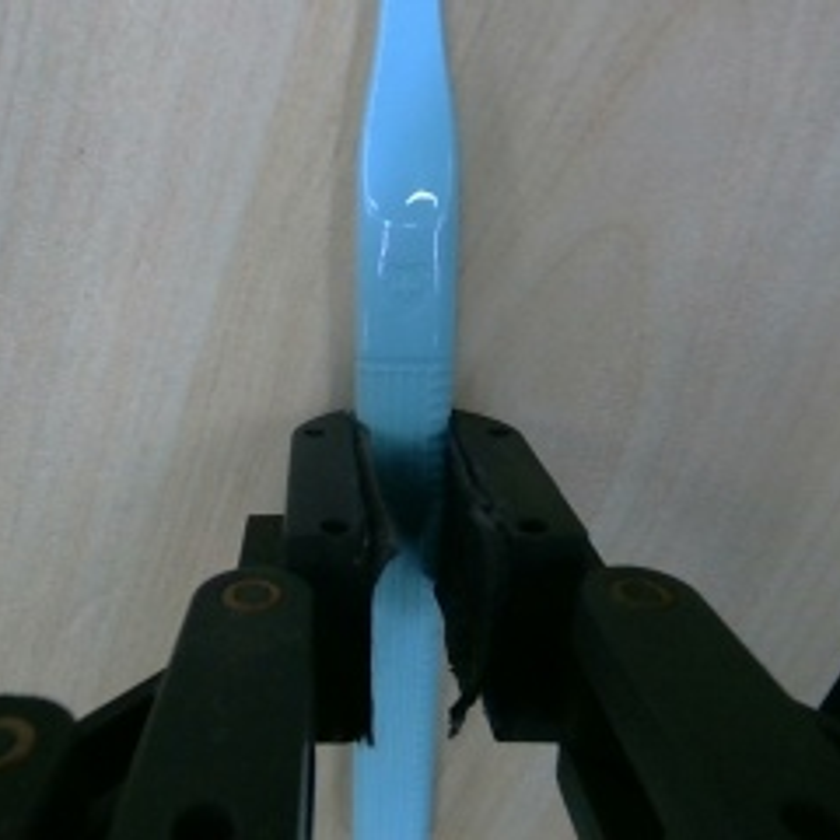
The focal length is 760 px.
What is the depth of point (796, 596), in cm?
11.7
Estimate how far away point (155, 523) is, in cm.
11.4
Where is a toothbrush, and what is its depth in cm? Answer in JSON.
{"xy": [407, 159], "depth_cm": 7.8}
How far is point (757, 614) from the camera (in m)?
0.118
